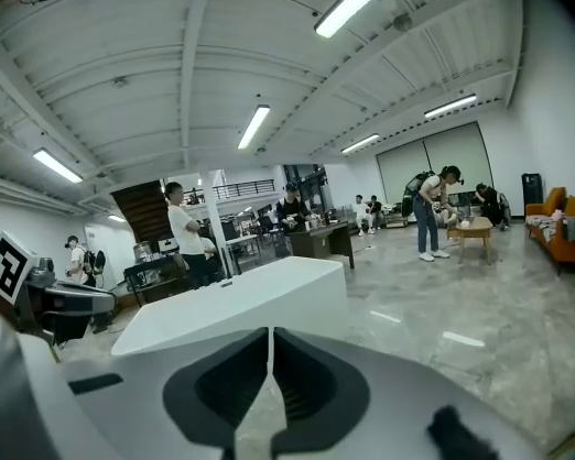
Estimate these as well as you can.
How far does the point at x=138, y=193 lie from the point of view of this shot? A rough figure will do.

Estimated at 3.4 meters.

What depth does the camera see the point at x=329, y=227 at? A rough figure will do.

Its depth is about 2.3 meters.

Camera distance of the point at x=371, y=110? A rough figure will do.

Its depth is about 3.2 meters.

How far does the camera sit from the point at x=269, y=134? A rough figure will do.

3.6 meters, roughly.

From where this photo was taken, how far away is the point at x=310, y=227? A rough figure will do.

Around 2.2 meters.

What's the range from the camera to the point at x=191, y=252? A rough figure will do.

That's 1.6 meters.

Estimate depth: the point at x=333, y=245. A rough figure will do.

The camera is 2.8 meters from the point at x=333, y=245.

